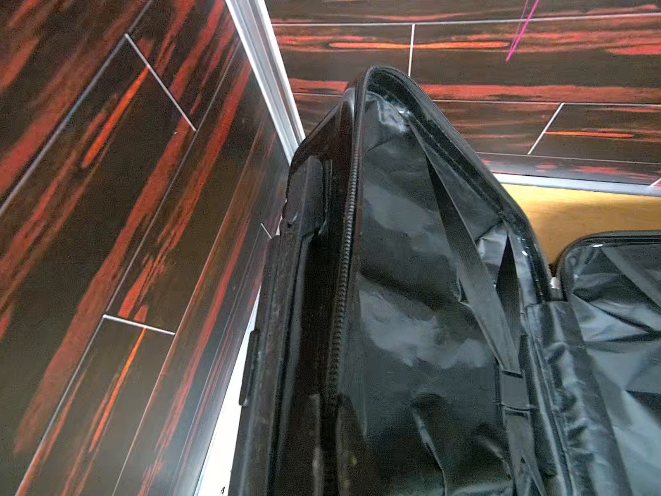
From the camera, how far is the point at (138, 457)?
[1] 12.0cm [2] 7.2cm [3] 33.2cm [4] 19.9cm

3

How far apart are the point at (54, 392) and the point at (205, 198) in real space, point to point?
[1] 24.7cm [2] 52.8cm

1

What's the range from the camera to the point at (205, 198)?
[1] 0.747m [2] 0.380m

2

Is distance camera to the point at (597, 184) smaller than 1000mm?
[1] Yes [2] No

1

